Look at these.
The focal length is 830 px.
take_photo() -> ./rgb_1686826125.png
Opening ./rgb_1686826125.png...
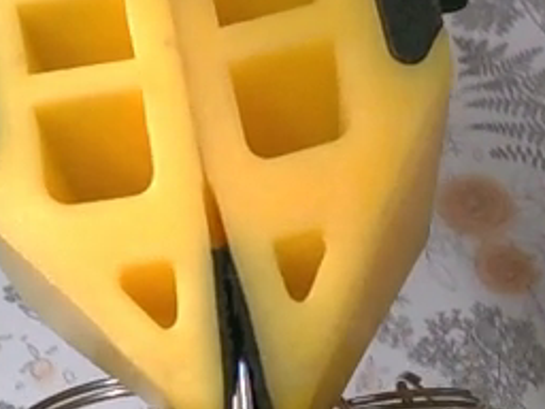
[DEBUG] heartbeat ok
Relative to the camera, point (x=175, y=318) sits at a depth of 79mm.
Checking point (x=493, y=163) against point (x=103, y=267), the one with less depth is point (x=103, y=267).
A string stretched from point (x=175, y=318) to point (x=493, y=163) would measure 388mm.
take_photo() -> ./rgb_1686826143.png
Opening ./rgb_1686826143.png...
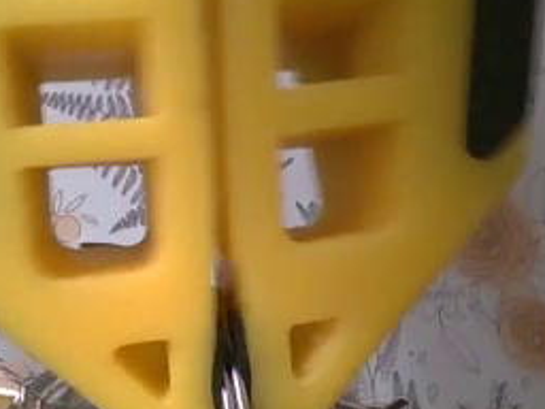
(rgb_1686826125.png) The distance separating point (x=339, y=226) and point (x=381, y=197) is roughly 5mm.
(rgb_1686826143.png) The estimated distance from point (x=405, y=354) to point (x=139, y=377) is 252mm.
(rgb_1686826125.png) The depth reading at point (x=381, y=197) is 76mm.
